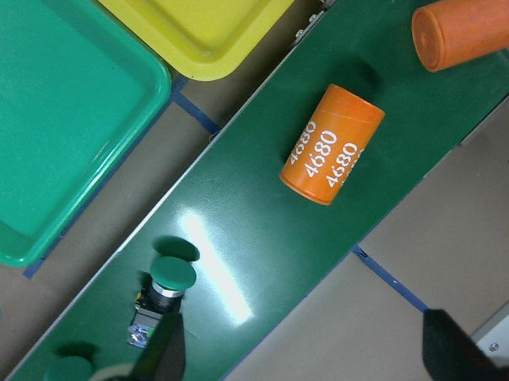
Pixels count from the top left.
Q1. A curtain drawn across the picture starting from the right side would cover which first, the green button near (173, 273) or the orange plastic cylinder near (342, 126)?
A1. The orange plastic cylinder

Q2. Nudging the green button near (173, 273) sideways with fingers on its right side in the camera's view: away from the gripper or toward the gripper?
A2. Away from the gripper

Q3. If this image were split down the middle into two tiles, which tile would hold the orange plastic cylinder near (342, 126), right or left?
A3. Right

